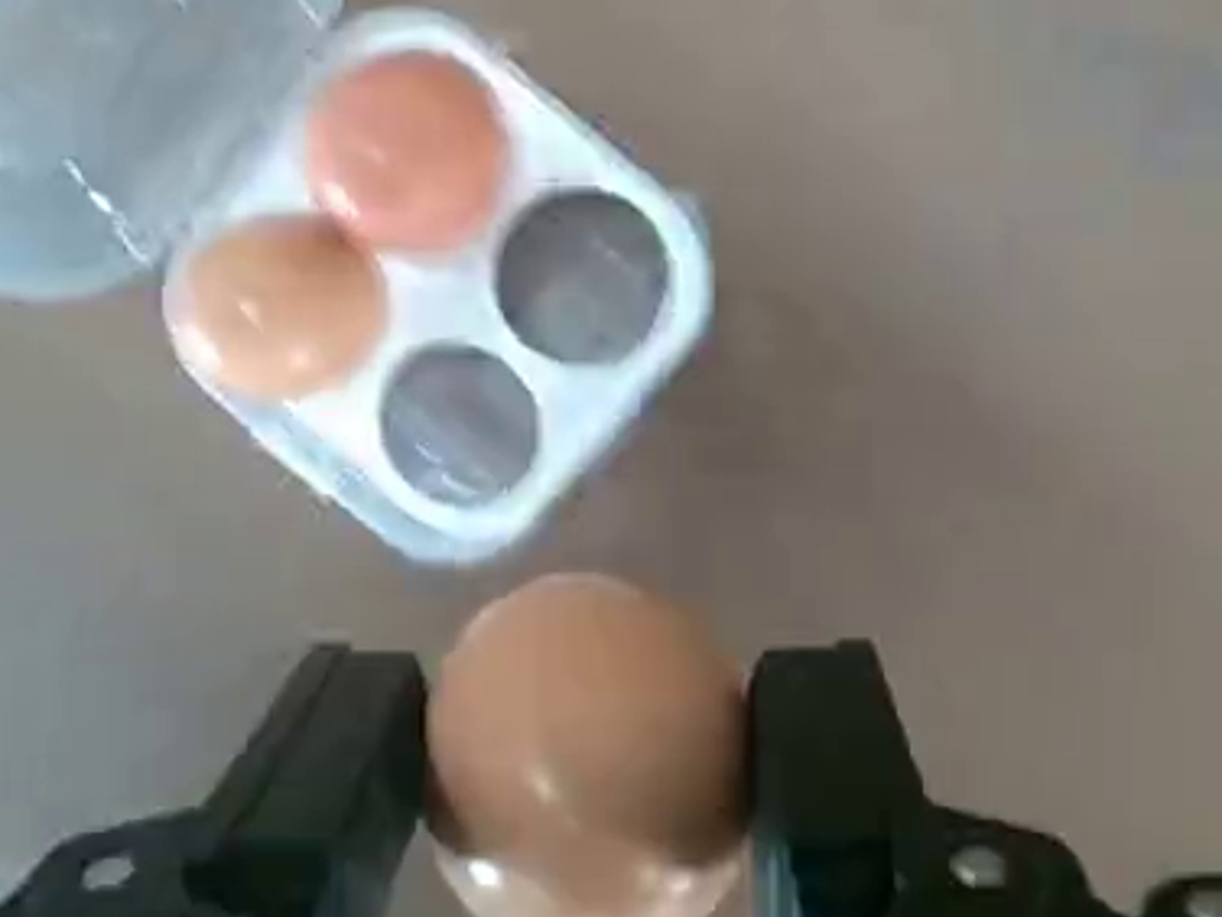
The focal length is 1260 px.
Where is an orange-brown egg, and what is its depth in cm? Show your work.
Location: (277, 304)
Edge pixels: (237, 225), (318, 387)
Size in pixels = sqrt((318 - 237)^2 + (387 - 225)^2) = 181 px
True size ≈ 3.9 cm
Distance from the camera = focal length * true size / size in pixels = 1260 * 3.9 / 181 = 27.1 cm
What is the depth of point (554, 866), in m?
0.120
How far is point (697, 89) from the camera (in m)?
0.300
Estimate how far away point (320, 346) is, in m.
0.267
